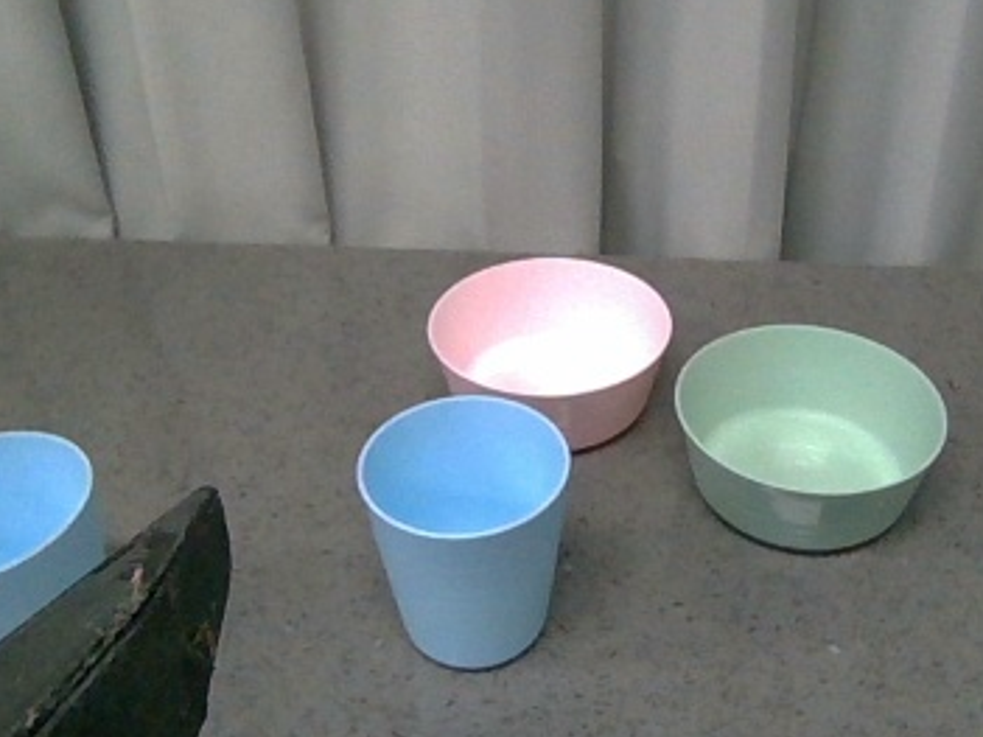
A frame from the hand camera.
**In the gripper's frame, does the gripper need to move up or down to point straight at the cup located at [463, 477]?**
down

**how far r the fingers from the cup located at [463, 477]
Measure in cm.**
35.8

